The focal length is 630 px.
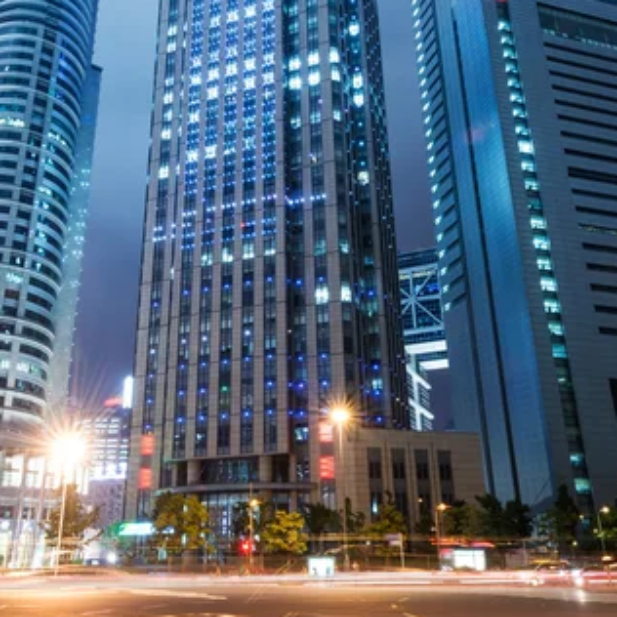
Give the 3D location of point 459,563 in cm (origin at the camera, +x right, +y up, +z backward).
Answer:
(1256, -2139, -5391)

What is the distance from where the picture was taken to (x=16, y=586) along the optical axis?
31886 millimetres

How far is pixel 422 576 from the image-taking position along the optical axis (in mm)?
38057

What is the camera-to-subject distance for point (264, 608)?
21820 mm

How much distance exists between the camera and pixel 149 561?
242 feet

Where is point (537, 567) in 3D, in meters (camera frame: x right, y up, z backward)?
(19.93, -22.67, -56.45)

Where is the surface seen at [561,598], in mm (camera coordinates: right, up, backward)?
(10114, -11689, -26035)

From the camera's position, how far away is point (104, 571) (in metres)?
48.2

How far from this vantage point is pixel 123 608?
21.9 metres

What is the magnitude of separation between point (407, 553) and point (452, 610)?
5787 cm

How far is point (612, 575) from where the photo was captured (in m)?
43.2

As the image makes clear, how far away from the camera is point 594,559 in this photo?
64.4 m

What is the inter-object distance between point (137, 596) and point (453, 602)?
518 inches

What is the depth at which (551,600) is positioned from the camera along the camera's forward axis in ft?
82.4

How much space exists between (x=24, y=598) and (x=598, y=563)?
55.0m
